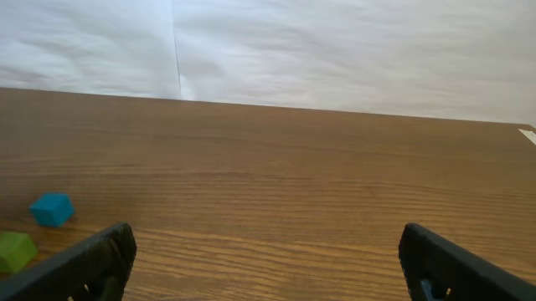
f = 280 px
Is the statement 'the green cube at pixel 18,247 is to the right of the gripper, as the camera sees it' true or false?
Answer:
False.
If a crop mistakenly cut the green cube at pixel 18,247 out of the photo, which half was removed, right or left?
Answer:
Left.
